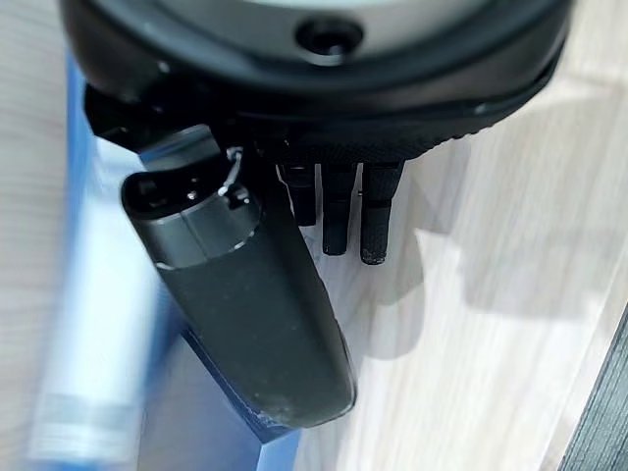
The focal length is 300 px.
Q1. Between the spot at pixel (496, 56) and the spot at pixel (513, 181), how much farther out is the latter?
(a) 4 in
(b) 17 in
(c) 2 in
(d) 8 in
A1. a

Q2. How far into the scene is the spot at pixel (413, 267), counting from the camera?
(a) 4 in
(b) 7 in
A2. b

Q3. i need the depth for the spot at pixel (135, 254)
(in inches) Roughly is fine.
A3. 4 in

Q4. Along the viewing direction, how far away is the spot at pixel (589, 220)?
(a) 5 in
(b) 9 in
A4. a

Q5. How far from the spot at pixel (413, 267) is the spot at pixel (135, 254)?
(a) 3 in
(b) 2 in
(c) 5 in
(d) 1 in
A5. c

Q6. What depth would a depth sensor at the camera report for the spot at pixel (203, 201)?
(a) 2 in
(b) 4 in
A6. a

